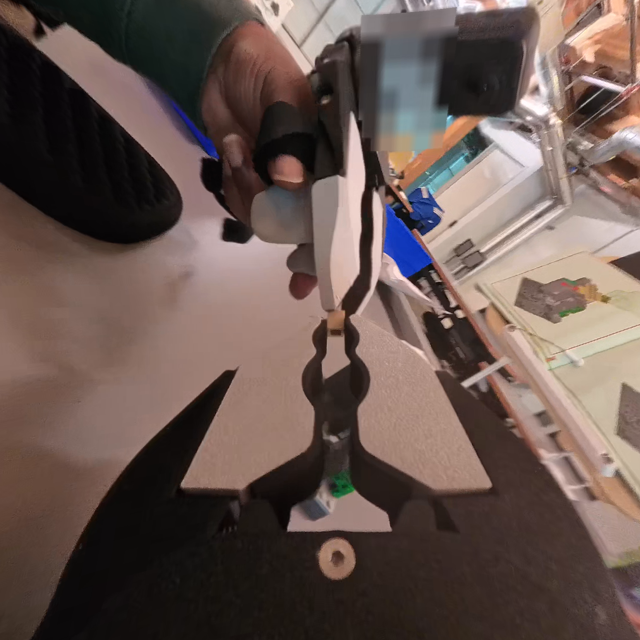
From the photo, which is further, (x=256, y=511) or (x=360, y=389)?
(x=360, y=389)

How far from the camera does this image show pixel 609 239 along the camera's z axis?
405.8 cm

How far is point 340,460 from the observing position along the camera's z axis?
223mm

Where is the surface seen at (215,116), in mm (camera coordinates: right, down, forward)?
(-63, -125, 206)

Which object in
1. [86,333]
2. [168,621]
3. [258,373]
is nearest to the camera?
[168,621]

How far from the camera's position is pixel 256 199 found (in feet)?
0.544

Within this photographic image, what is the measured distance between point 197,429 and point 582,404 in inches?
18.12

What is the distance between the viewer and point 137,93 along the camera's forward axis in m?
0.389

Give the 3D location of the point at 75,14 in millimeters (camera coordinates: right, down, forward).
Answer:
(-149, -186, 214)

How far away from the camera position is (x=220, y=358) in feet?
0.772

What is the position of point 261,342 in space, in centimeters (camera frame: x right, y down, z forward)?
(-5.1, 2.2, 28.2)

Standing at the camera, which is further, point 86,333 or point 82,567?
point 86,333

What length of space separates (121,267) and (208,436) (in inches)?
7.53

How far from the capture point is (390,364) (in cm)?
9.6

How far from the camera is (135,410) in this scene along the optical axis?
0.169m

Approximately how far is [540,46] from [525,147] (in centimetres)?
180.0

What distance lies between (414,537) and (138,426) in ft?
0.532

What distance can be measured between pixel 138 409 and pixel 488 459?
0.565 feet

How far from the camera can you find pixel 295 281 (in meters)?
0.194

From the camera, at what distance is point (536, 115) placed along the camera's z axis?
3779 millimetres

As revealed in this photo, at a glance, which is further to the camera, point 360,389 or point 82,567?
point 360,389

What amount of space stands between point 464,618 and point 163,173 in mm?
340

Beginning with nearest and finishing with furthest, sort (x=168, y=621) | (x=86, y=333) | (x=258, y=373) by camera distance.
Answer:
(x=168, y=621) < (x=258, y=373) < (x=86, y=333)
